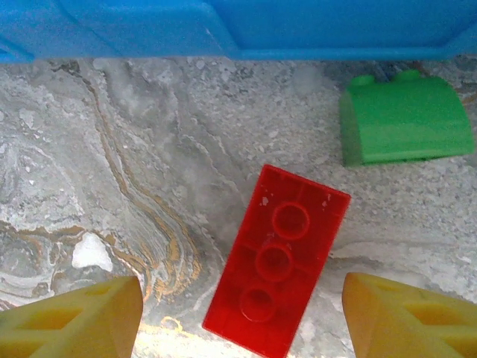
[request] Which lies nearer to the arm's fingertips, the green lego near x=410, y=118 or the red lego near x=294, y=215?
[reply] The red lego.
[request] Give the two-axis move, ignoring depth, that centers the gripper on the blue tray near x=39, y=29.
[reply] Left by 63 mm, then up by 76 mm.
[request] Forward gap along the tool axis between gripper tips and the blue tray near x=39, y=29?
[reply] 32 mm.
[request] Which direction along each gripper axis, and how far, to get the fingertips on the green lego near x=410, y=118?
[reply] Right by 52 mm, then up by 51 mm, then forward by 19 mm.
